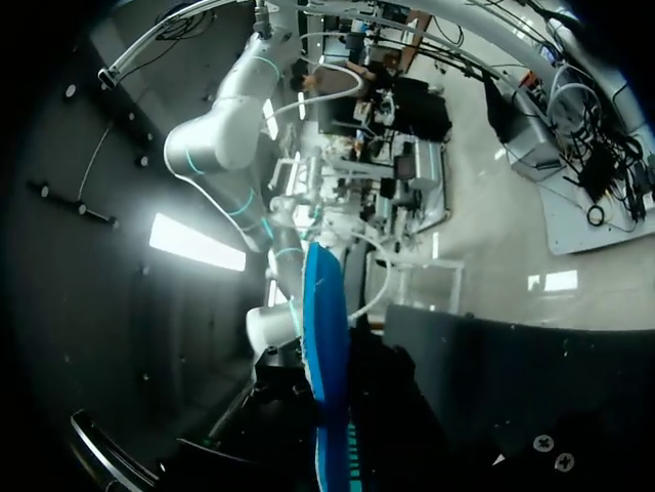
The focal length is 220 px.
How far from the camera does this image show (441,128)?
5.196ft

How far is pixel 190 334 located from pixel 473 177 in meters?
4.668

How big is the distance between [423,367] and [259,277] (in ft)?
19.594

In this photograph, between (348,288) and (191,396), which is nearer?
(348,288)

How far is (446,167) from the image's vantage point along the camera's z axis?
5.421 ft

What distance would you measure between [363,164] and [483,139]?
1.163 metres

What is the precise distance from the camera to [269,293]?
19.250 feet

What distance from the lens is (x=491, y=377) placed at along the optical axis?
17.6cm

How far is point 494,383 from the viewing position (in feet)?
0.548

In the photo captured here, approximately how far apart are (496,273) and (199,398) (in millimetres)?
4886

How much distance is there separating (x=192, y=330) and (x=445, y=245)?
4270 mm

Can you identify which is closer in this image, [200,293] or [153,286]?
[153,286]

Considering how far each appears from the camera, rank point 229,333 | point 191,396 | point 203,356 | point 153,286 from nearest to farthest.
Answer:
point 153,286
point 191,396
point 203,356
point 229,333

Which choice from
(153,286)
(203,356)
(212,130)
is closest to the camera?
(212,130)

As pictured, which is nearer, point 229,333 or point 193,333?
point 193,333

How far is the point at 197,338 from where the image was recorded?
3.370 metres

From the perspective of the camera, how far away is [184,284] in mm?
3029

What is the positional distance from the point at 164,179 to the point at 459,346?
3.271m

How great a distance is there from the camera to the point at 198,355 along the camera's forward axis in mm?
3344

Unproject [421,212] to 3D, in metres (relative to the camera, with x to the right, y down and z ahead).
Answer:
(0.828, -0.408, 1.999)

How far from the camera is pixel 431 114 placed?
1528mm

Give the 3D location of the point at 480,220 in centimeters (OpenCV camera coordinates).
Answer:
(93.9, -21.8, 118.3)

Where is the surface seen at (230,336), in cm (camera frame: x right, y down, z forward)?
(-275.9, 214.1, 483.4)
